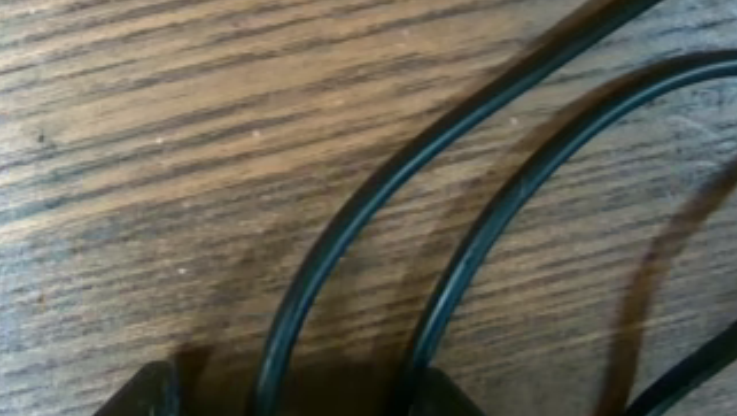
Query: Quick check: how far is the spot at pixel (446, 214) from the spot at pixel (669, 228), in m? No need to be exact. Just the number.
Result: 0.03
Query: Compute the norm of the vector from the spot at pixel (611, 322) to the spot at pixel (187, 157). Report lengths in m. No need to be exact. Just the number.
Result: 0.06
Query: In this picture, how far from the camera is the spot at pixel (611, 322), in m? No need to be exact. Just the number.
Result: 0.11
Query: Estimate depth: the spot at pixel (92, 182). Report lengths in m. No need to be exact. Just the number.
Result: 0.09
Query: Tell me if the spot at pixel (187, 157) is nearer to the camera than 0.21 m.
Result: yes
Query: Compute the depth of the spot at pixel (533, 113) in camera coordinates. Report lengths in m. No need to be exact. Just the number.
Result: 0.10
